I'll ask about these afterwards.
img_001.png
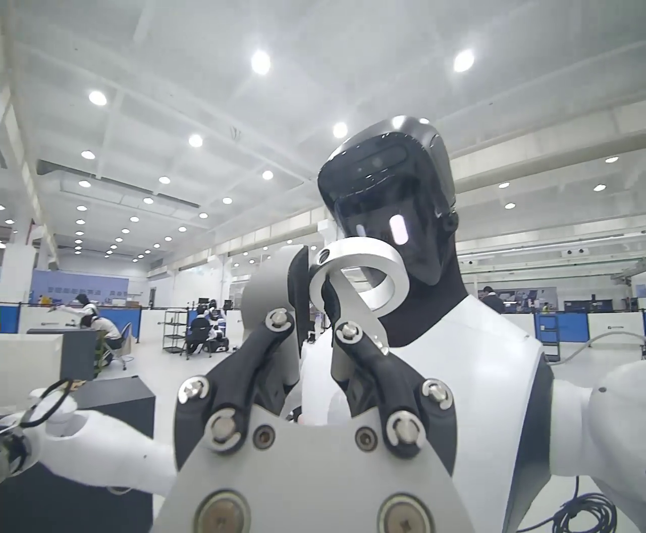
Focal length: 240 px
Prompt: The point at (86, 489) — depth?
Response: 0.74 meters

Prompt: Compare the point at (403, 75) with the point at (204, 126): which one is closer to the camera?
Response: the point at (403, 75)

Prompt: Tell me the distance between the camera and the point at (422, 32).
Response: 2.27 meters

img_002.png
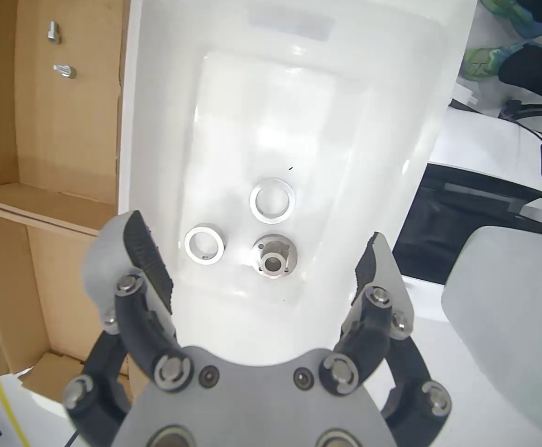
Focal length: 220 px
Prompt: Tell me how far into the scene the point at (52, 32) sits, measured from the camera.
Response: 0.20 meters

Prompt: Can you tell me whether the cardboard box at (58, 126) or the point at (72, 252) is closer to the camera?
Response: the cardboard box at (58, 126)

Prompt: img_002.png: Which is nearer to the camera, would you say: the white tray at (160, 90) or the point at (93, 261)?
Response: the point at (93, 261)

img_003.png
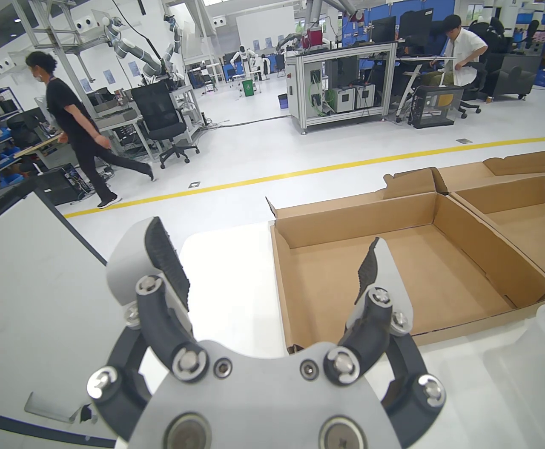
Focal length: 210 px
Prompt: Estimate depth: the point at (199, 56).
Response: 5.57 meters

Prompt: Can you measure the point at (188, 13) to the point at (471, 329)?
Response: 7.30 meters

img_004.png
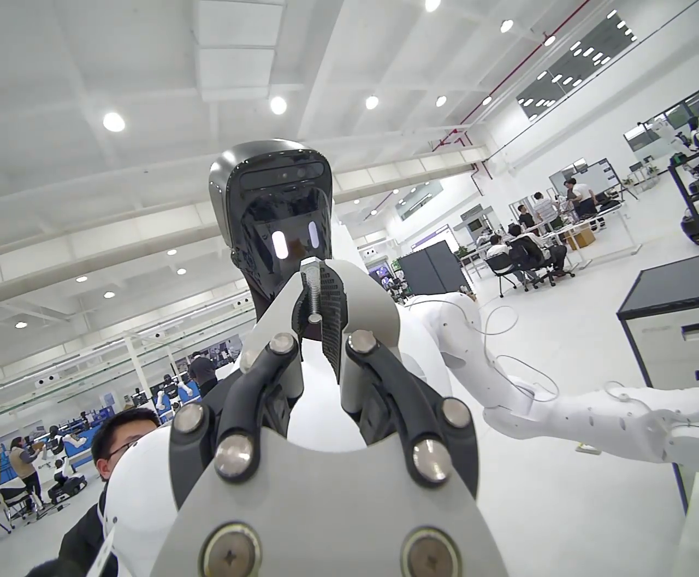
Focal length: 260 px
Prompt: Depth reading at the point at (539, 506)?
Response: 1.06 meters

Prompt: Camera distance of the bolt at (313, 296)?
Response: 0.13 meters

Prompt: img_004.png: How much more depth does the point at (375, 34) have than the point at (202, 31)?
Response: 0.72 meters

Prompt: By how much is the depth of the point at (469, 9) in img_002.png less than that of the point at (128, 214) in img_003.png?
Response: 1.97 meters

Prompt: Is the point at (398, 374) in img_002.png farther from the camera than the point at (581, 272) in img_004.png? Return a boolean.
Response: false

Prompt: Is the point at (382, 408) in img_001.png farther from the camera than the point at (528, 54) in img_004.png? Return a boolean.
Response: false

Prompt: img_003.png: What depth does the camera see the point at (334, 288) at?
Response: 0.33 meters

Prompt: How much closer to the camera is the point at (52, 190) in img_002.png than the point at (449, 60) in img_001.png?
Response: 2.23 meters

